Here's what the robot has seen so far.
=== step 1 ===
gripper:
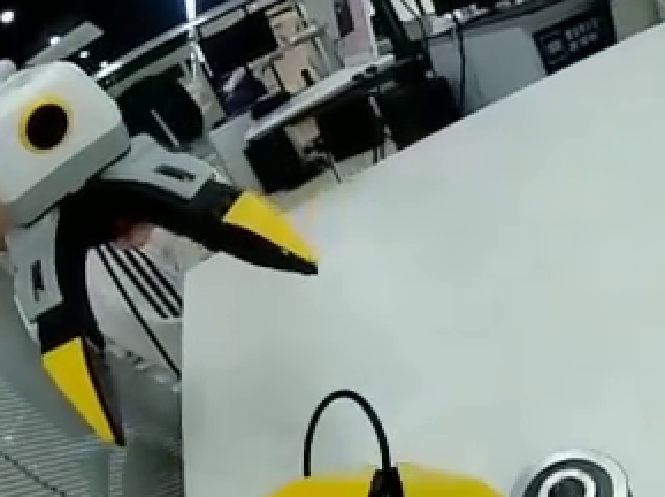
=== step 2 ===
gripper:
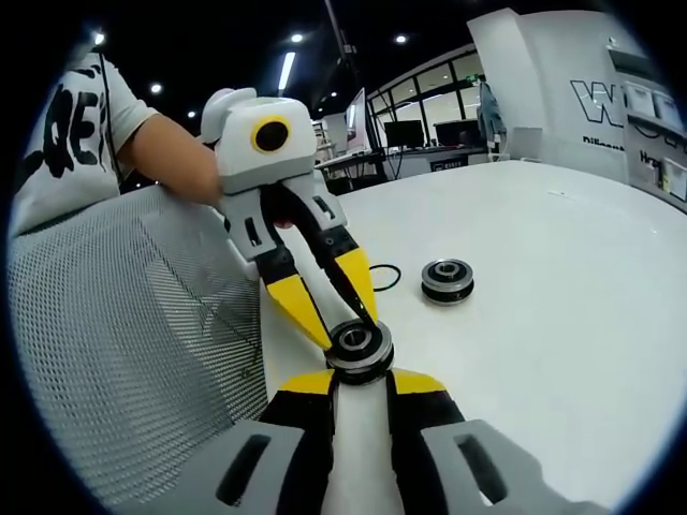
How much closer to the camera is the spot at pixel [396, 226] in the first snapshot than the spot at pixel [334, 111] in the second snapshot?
370.5 cm
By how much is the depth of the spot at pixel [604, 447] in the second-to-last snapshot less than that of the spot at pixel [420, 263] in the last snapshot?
6.7 cm
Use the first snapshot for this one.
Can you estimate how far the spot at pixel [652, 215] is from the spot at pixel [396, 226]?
22.7 cm
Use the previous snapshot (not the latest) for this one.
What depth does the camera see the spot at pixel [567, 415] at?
17.9 cm
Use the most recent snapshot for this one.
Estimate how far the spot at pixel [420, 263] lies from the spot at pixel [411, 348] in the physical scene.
10.7 cm
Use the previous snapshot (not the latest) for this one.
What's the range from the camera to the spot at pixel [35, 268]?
20.2 cm
